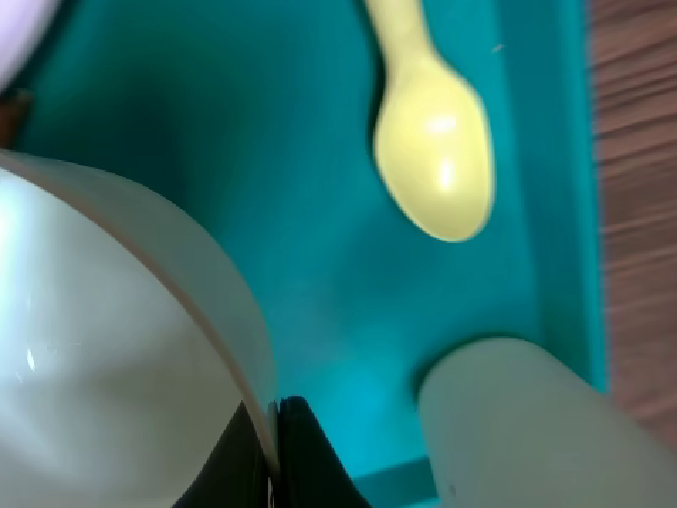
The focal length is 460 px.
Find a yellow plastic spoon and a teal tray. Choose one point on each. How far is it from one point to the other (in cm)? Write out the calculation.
Yellow plastic spoon: pixel (433, 136), depth ≈ 13.1 cm
Teal tray: pixel (209, 94), depth ≈ 13.3 cm
Offset in the image plane ≈ 6.5 cm
Depth offset = 13.3 - 13.1 = 0.2 cm
Total distance = √(offset in the image plane² + depth offset²) = √(6.5² + 0.2²) = 6.5 cm
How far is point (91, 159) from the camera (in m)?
0.140
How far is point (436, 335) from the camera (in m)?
0.177
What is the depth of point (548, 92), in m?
0.129
